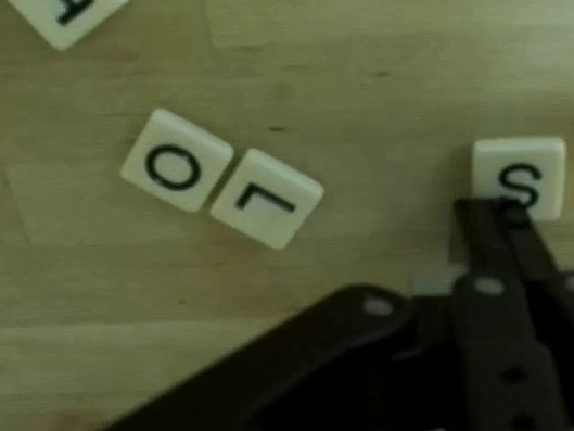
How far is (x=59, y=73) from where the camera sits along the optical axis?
165 mm

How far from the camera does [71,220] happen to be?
18.6 cm

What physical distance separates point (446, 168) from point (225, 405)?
86 mm

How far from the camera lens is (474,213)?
0.510 ft

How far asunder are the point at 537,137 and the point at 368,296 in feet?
0.209

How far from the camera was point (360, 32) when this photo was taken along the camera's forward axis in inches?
6.01

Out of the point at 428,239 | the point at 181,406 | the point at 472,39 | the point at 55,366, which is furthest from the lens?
the point at 55,366

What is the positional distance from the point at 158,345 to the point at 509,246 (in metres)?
0.099

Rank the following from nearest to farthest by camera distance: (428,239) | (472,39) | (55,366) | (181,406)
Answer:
(181,406)
(472,39)
(428,239)
(55,366)

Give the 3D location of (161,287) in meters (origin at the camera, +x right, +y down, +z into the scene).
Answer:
(-0.030, 0.017, 0.194)

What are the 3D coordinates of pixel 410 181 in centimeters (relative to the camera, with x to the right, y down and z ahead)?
(2.7, -0.7, 17.0)

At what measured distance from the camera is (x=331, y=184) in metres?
0.173

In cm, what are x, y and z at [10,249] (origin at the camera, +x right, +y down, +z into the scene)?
(-6.4, 0.8, 19.2)

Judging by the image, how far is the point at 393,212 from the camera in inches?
6.90

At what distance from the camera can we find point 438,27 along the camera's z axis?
15.0cm

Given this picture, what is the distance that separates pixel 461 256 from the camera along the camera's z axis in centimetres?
15.6

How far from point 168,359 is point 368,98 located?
90 millimetres

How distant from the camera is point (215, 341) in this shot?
0.663ft

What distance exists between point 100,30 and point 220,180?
0.130 ft

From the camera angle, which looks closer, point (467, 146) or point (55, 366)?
point (467, 146)

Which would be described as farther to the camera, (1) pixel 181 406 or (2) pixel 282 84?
(2) pixel 282 84

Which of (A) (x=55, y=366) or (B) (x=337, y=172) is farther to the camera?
(A) (x=55, y=366)

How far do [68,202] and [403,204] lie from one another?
0.246 ft
